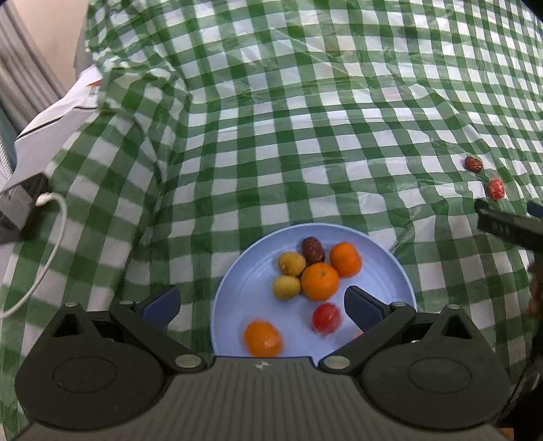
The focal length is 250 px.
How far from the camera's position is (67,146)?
0.750 feet

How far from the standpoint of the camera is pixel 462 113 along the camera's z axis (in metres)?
0.33

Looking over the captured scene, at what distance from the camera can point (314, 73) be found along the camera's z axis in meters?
0.40

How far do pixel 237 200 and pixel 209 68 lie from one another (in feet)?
0.92

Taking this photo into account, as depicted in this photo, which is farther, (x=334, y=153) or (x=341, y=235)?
(x=334, y=153)

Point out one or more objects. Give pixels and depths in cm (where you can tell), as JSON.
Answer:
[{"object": "white cable", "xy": [63, 217]}, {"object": "red fruit", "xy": [326, 318], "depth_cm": 21.1}, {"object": "dark box", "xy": [20, 204]}, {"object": "brown date", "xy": [313, 250], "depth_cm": 25.7}, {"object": "light blue plate", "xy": [384, 258], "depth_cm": 23.9}, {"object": "white box", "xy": [61, 126], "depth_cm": 24.4}]

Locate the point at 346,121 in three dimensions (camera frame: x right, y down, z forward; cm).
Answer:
(13.6, -17.2, 37.3)

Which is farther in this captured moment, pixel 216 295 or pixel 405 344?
pixel 216 295

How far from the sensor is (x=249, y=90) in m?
0.42

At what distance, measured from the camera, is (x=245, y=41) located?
14.58 inches

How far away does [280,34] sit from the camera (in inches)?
14.28

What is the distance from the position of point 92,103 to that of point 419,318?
423mm

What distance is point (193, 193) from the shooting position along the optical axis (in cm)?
34.1

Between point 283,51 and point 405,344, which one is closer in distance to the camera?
point 405,344

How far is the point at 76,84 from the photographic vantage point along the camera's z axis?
0.29m

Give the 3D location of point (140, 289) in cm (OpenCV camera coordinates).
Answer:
(-14.5, 7.5, 26.3)

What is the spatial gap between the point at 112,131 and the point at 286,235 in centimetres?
26.0

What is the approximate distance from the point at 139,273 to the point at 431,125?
501mm
